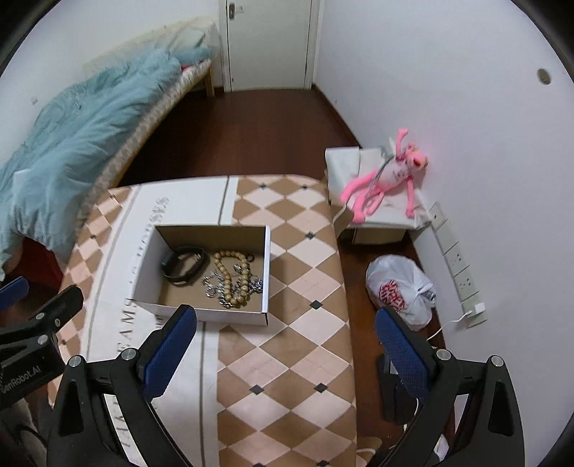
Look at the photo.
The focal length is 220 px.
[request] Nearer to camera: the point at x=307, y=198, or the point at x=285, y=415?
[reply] The point at x=285, y=415
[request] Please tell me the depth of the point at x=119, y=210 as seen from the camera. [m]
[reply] 0.390m
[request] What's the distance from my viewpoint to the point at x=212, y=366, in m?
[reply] 0.253m
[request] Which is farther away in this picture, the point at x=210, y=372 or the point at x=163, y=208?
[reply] The point at x=163, y=208
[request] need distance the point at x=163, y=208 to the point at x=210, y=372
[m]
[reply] 0.322m
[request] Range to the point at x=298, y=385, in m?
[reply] 0.245m
